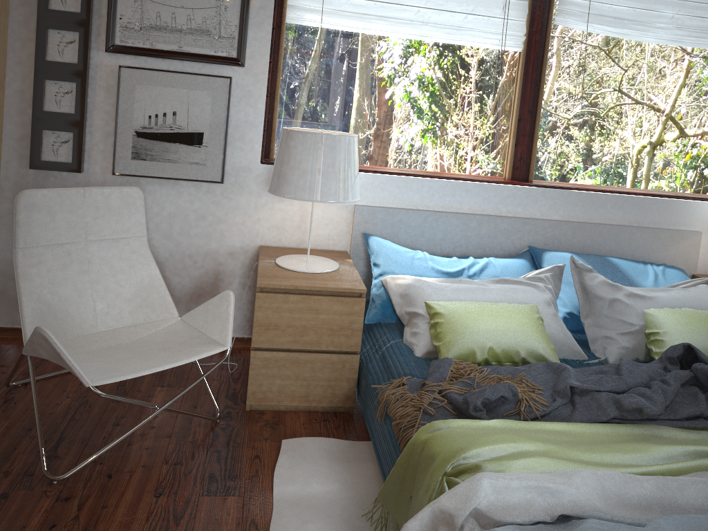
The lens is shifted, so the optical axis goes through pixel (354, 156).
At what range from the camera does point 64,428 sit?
2114mm

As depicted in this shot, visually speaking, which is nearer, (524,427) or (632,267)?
(524,427)

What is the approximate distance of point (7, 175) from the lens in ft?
9.00

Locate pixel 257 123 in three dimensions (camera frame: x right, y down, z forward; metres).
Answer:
(-0.46, -0.16, 2.87)

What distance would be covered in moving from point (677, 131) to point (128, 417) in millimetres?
3041

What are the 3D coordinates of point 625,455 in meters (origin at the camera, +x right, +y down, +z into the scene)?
(0.71, 0.79, 1.58)

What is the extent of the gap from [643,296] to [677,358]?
1.68 ft

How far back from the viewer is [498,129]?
3184mm

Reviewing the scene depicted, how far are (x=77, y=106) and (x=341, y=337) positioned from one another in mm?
1555

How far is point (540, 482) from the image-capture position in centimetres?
137

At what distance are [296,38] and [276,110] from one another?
37 cm

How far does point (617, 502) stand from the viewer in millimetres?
1422

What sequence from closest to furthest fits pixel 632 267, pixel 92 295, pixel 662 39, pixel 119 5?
pixel 92 295 → pixel 119 5 → pixel 632 267 → pixel 662 39

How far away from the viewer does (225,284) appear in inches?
115

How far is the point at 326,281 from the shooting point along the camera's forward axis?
94.9 inches

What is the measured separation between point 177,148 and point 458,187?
138cm

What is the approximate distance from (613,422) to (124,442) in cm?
159

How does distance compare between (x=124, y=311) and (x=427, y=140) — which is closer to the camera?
(x=124, y=311)

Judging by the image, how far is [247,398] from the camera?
2336 millimetres

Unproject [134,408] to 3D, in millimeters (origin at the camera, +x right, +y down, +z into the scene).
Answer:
(-833, 959, 2288)

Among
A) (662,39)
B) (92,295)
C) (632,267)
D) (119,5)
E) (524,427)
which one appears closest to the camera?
(524,427)

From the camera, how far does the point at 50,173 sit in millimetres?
2766
